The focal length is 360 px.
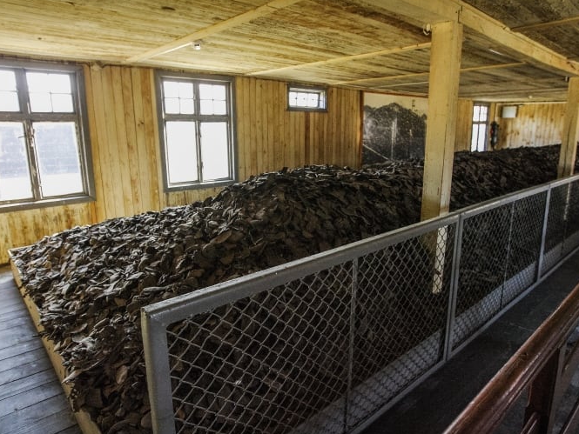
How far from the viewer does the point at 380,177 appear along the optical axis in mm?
3960

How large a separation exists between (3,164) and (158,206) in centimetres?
212

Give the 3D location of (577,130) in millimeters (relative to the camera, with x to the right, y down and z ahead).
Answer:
(4647, -1404, 5850)

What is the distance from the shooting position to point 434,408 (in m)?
2.18

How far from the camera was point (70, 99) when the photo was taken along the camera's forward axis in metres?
5.14

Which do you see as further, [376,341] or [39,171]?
[39,171]

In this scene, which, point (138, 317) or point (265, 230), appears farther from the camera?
point (265, 230)

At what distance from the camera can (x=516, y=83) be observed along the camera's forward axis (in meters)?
7.39

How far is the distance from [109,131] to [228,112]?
2.18 meters

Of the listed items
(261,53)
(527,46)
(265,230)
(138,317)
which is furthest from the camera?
(261,53)

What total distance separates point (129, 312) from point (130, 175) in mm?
3939

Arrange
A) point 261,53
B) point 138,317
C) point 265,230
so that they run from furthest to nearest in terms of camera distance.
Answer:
point 261,53
point 265,230
point 138,317

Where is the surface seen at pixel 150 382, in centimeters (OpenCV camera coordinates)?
(-43, 51, 111)

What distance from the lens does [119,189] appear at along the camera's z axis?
224 inches

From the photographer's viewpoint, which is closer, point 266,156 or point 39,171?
point 39,171

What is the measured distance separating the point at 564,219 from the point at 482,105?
10595 millimetres

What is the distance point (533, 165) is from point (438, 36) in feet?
17.1

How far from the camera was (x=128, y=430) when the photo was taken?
5.85 ft

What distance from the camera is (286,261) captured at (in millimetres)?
2606

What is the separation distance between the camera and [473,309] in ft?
9.61

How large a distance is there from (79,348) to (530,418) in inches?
91.9

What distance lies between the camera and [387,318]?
2483 millimetres

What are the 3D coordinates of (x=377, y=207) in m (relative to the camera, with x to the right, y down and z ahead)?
(0.81, -0.09, 3.33)
